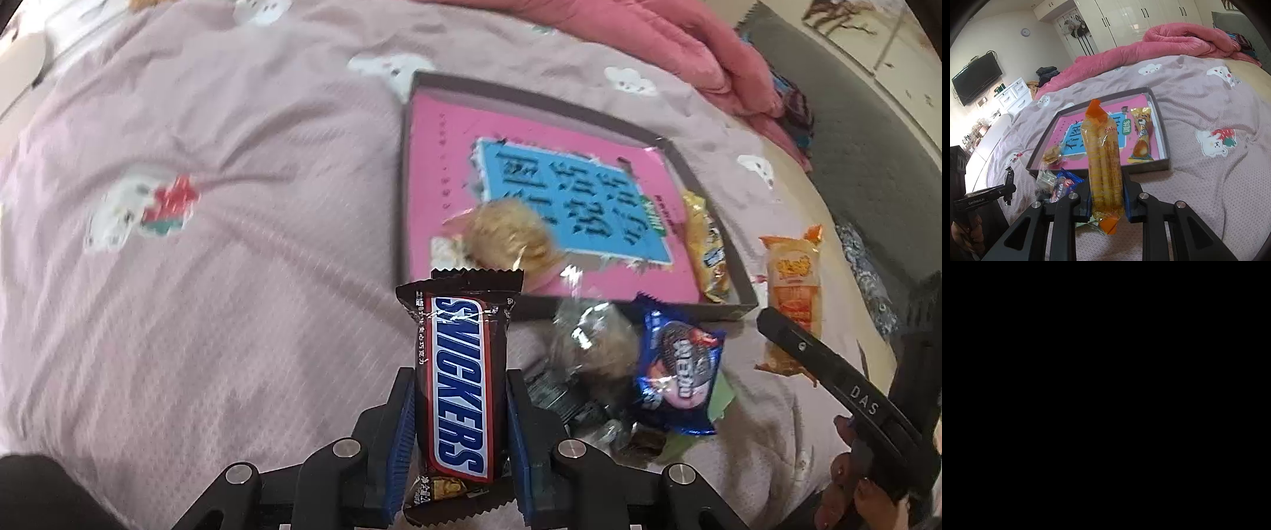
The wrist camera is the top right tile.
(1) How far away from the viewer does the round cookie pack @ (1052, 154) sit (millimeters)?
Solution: roughly 243 millimeters
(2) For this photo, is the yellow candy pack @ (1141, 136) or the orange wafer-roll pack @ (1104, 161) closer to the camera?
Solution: the orange wafer-roll pack
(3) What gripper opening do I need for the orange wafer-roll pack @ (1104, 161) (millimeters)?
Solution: roughly 25 millimeters
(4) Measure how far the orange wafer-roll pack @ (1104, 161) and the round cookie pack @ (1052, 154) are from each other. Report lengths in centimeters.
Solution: roughly 19.4 centimeters
